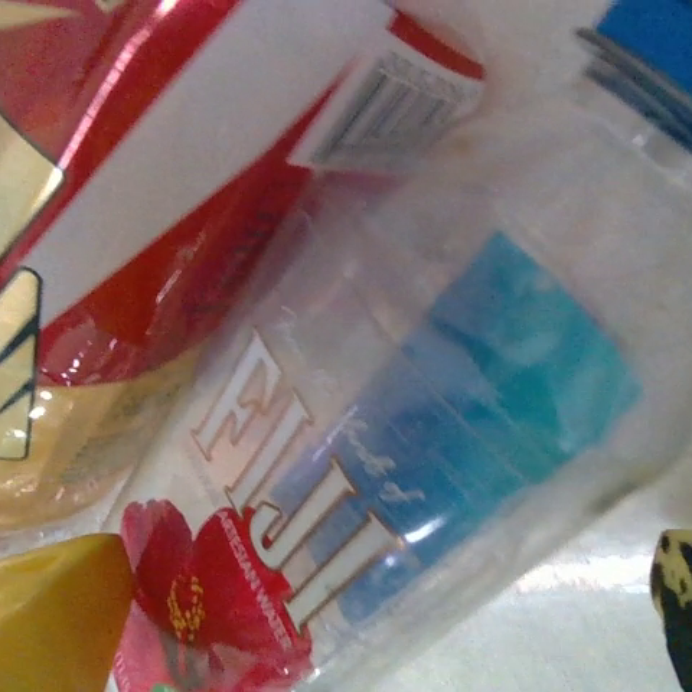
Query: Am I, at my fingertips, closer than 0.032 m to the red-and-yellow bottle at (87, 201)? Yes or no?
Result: No
